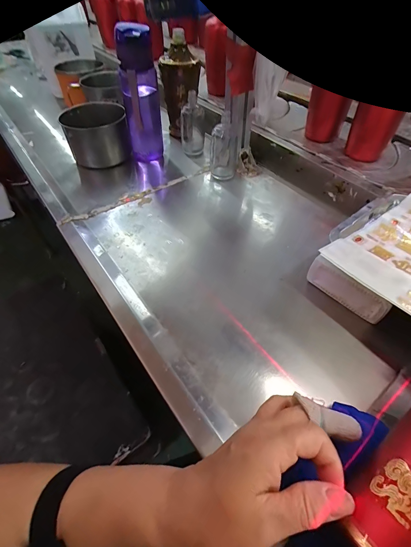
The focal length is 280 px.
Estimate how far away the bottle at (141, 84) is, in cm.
54.6
